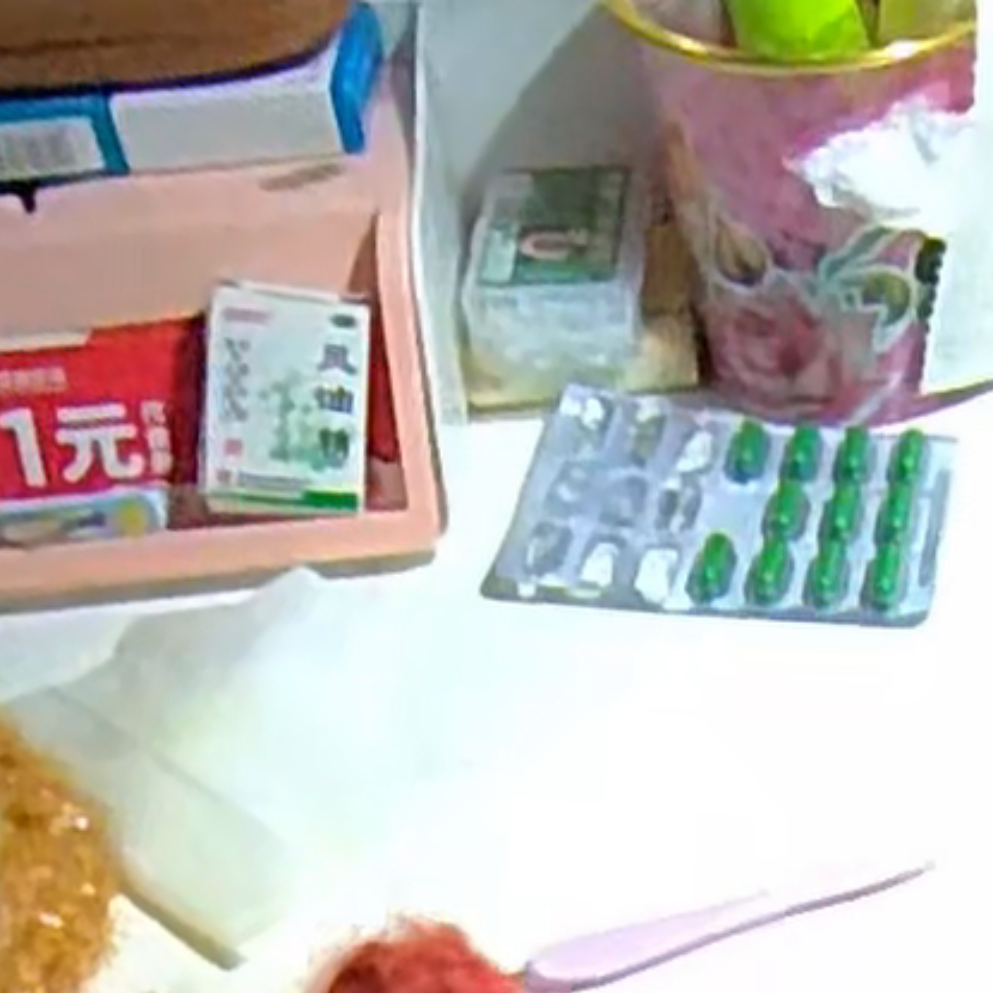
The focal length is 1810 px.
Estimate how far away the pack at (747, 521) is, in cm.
50.6
